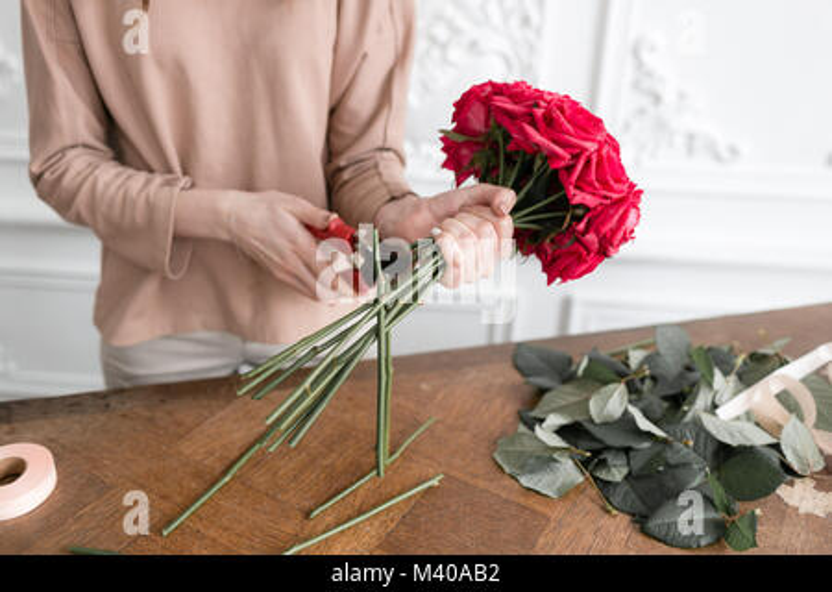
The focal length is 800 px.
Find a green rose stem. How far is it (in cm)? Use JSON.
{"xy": [379, 363], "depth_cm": 68.9}
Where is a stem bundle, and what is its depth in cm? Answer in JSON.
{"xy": [333, 374], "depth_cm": 68.2}
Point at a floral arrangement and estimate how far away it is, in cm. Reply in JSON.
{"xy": [544, 222], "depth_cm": 73.4}
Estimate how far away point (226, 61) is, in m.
0.831
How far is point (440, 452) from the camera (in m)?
0.772
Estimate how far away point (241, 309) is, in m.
0.936
